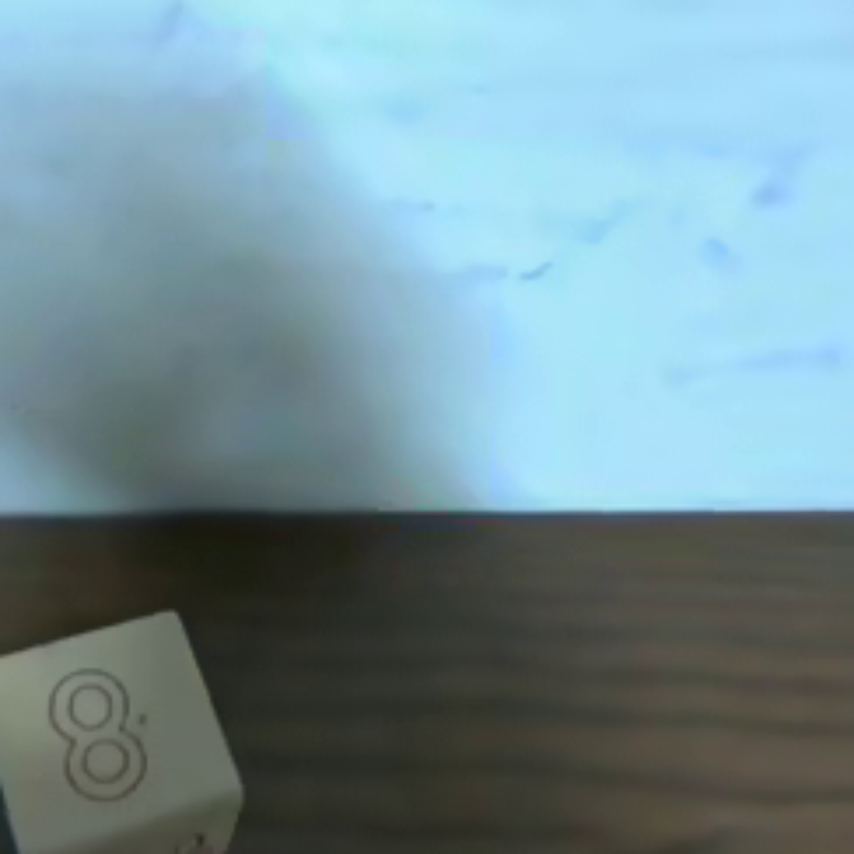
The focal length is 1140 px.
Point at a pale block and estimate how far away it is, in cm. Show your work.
Location: (120, 789)
Edges: (3, 792), (219, 730)
Size in the image = √((219 − 3)² + (792 − 730)²) = 225 px
Physical size ≈ 3.0 cm
Distance = focal length × physical size ÷ size in the image = 1140 × 3.0 ÷ 225 = 15.2 cm
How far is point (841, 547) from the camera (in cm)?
22.9
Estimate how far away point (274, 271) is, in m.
0.163
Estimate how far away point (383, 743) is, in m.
0.193
